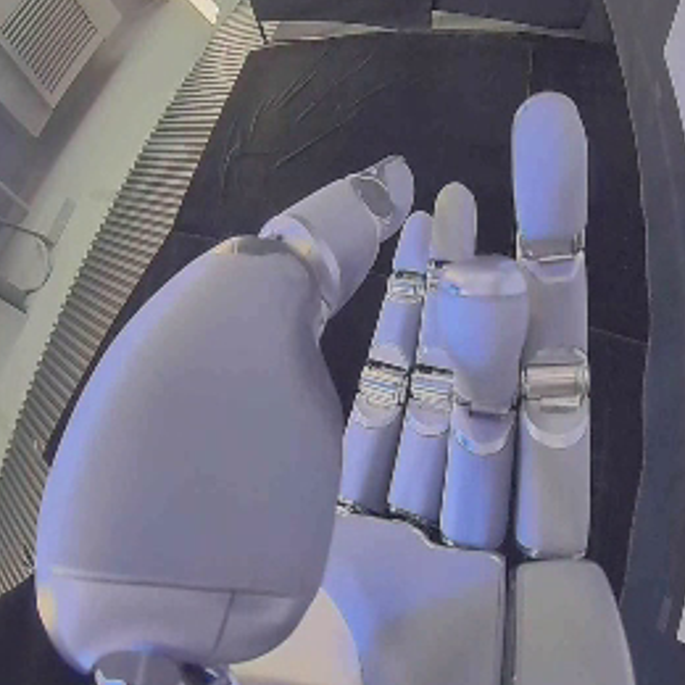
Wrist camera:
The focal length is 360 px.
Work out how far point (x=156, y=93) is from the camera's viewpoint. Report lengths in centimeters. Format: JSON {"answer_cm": 150.4}
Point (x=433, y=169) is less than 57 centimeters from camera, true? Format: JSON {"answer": false}
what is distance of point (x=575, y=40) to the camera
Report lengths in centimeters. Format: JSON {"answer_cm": 87.6}
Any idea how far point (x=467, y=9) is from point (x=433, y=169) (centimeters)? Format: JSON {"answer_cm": 59.2}
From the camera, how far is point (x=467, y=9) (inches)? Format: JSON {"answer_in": 38.8}
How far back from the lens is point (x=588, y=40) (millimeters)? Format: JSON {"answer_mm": 864}
